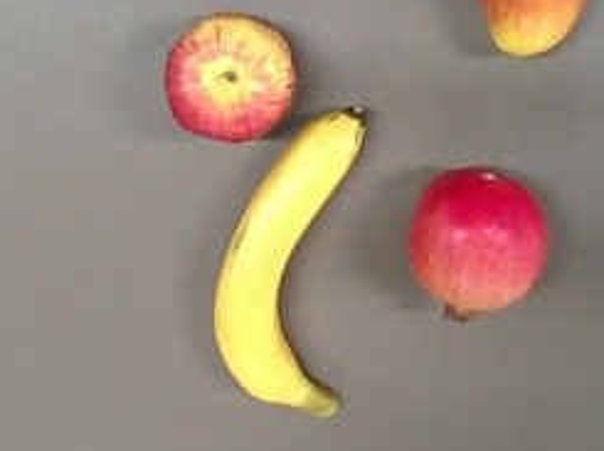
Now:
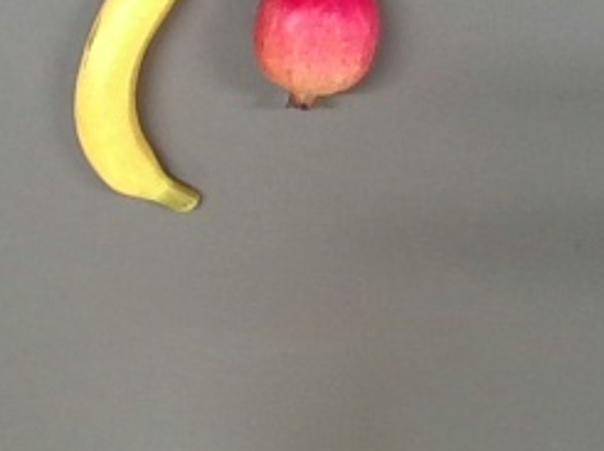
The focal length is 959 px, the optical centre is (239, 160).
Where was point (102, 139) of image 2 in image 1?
[241, 341]
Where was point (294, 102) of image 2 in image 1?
[452, 313]
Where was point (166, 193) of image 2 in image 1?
[306, 398]
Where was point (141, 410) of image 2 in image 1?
out of view
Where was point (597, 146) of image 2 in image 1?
out of view
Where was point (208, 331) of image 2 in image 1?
out of view
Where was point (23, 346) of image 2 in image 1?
out of view
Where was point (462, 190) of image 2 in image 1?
out of view
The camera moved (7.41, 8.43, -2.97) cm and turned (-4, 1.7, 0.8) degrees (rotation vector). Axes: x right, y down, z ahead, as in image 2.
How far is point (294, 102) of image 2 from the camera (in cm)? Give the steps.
Match in image 1: (452, 313)
Lens distortion: small
With the camera's turn undone = (452, 313) rotated by (4, -1.7, -0.8) degrees = (422, 242)
Disparity in y = 242 - 102 = 140 px
Pixels from centre = 242 - 160 = 82 px
Depth = (focal length * move down - pixels from centre * move ahead) / disparity = (959 * 8.43 - 82 * (-2.97)) / 140 = (8084.37 - (-243.54)) / 140 = 8327.91 / 140 = 59.5 cm
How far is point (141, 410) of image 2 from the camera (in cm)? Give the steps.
Match in image 1: out of view, so can't triangulate
Depth by eye ~ 68.1 cm
